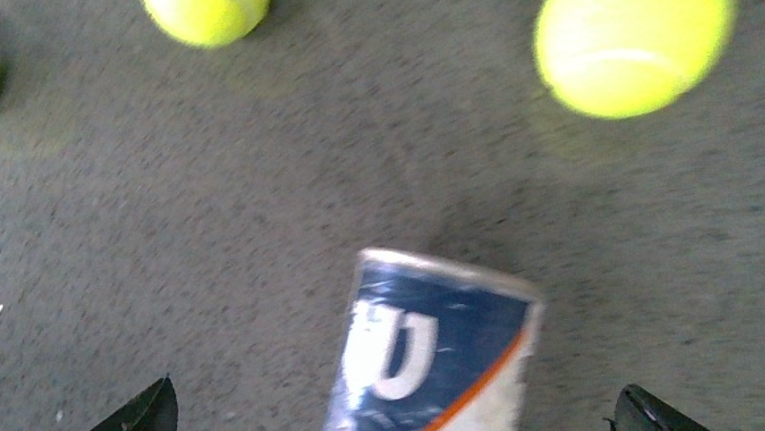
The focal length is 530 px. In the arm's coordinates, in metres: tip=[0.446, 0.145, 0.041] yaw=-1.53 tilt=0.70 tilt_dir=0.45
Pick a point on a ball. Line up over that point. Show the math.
Ball: at (630, 27)
Spot straight below the gripper: (437, 374)
Offset right in the image ≈ 0.065 m
Offset up in the image ≈ 0.120 m
Image right, in the arm's axes = (cos(yaw), sin(yaw)) = (cos(-1.53), sin(-1.53)) = (0.041, -0.999)
Image up, in the arm's axes = (-sin(yaw), cos(yaw)) = (0.999, 0.041)
Move = offset right × image right + offset up × image up = 0.065 × (0.041, -0.999) + 0.120 × (0.999, 0.041) = (0.123, -0.060) m
Target = tip + move = (0.446, 0.145) + (0.123, -0.060) = (0.569, 0.085) m
Distance to move = √(0.123² + (-0.060)²) = 0.137 m
Lined up already (within 0.02 m)? 0.137 ≥ 0.02, so no
